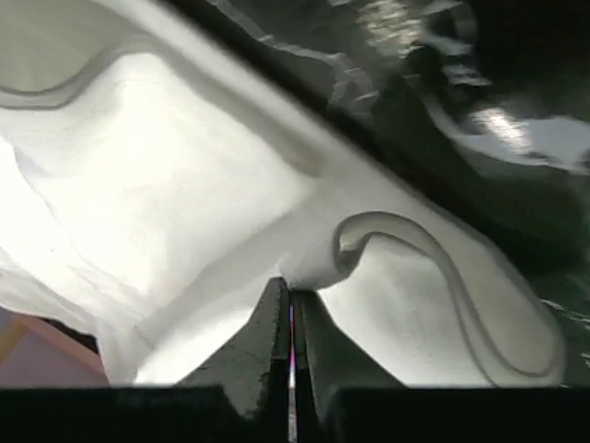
Prompt: Which of these two is further from the camera: pixel (578,20), pixel (47,82)?
Response: Pixel (47,82)

Prompt: How much larger is the depth of pixel (196,263) than that of pixel (353,7), in centimetres?
Response: 14.1 centimetres

Prompt: I'm trying to figure out if pixel (551,363) or pixel (157,265) is closer to the camera. Which?
Response: Pixel (551,363)

Prompt: Looking at this photo, what's the depth of pixel (499,314), in centimetres?
Response: 14.6 centimetres

Prompt: Let me check the distance from pixel (499,314) to pixel (551,363). Measure in centimetres.
Response: 2.4 centimetres

Prompt: Could you tell me how far apart pixel (47,82) and pixel (157,265) really are, in centimetres?
Response: 14.6 centimetres

Prompt: How far do you reckon pixel (353,7) is from pixel (578,20), in centimetres?
Response: 4.0 centimetres

